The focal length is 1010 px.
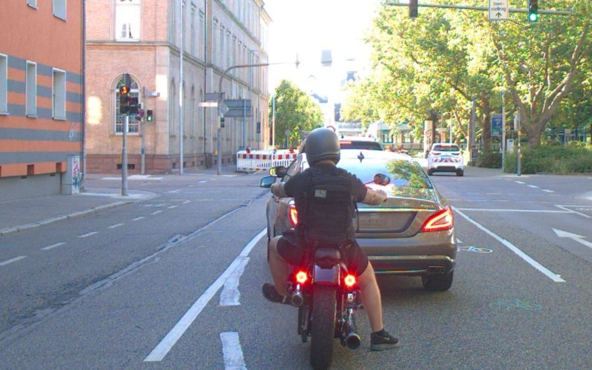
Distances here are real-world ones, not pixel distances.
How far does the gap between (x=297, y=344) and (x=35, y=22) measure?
2165 cm

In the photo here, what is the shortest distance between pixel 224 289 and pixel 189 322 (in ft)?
6.69

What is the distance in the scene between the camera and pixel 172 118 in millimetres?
51085

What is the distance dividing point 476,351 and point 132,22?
49.1 metres

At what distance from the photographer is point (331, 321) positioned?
6.75 metres

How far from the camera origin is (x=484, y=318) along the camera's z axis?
351 inches

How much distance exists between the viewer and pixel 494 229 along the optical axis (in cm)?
1828

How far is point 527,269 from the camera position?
12.4 m

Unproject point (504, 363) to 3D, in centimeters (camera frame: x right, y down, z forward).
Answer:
(148, 121, 715)

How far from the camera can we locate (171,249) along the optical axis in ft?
50.7

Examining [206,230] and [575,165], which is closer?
[206,230]

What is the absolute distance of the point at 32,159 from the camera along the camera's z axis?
26938 mm

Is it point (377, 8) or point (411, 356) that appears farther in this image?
point (377, 8)

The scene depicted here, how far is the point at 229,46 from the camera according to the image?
230ft

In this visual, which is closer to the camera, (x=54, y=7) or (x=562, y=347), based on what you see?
(x=562, y=347)

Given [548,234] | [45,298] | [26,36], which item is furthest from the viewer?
[26,36]

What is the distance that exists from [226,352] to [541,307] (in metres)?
3.44

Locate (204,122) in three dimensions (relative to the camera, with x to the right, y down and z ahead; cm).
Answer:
(-542, -355, 6041)

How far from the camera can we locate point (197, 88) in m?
57.5

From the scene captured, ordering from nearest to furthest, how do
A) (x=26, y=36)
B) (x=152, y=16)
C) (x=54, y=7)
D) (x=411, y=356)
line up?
(x=411, y=356)
(x=26, y=36)
(x=54, y=7)
(x=152, y=16)

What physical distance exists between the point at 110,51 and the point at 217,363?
141 ft

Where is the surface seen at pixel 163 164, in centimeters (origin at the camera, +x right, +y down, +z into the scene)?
(-628, -94, 4865)

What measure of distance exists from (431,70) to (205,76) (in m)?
17.9
